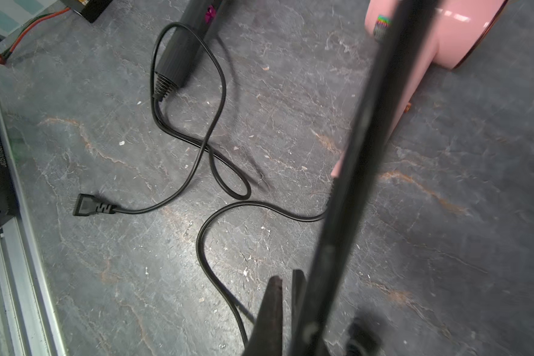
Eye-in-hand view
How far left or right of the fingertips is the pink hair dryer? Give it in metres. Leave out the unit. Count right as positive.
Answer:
0.166
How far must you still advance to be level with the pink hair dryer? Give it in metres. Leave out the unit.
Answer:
0.164
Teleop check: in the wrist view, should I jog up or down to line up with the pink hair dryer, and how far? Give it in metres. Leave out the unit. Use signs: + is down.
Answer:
-0.124
